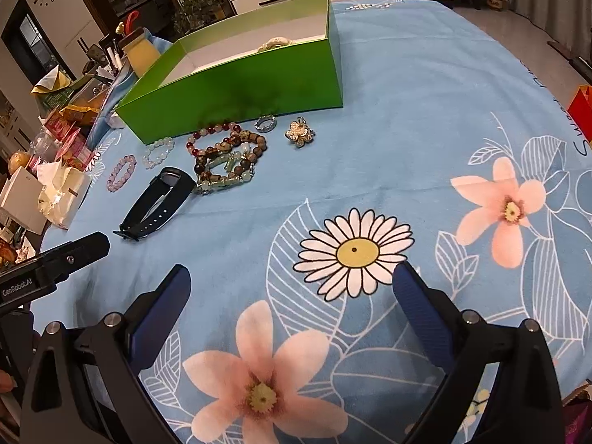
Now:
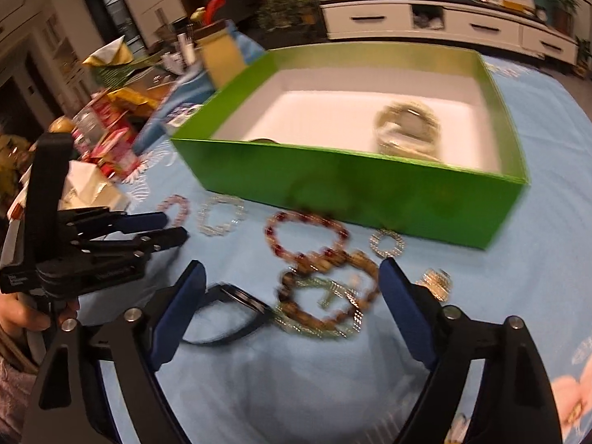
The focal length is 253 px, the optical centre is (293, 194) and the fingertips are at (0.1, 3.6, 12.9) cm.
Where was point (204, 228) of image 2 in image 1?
[148, 164]
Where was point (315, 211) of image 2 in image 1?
[218, 123]
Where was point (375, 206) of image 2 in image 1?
[257, 105]
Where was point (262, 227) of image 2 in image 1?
[185, 145]
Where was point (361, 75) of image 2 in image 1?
[246, 38]
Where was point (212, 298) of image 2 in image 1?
[155, 188]
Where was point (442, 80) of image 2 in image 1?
[307, 22]
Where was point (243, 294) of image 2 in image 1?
[175, 170]
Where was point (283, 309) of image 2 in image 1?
[201, 177]
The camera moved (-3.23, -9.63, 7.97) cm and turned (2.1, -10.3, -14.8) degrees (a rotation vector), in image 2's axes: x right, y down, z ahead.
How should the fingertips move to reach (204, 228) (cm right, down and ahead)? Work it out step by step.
Same point in image 1: (148, 164)
Lens distortion: too large to triangulate
Depth ≈ 22.5 cm
Right of the camera ≈ -8.4 cm
Down from the camera ≈ 3.2 cm
Offset = (right, down, depth) − fingertips = (-8.4, 3.2, 22.5) − (0.1, 3.6, 12.9) = (-8.5, -0.4, 9.6) cm
Is that point where the fingertips would close? no
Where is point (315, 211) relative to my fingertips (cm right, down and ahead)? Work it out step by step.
Same point in image 1: (218, 123)
Lens distortion: too large to triangulate
Depth ≈ 19.4 cm
Right of the camera = (x − centre x) × depth / focal length = (315 − 293) × 19.4 / 253 = 1.7 cm
Down from the camera = (y − centre y) × depth / focal length = (211 − 194) × 19.4 / 253 = 1.3 cm
Offset = (right, down, depth) − fingertips = (1.7, 1.3, 19.4) − (0.1, 3.6, 12.9) = (1.6, -2.3, 6.5) cm
Is that point where the fingertips would close? no
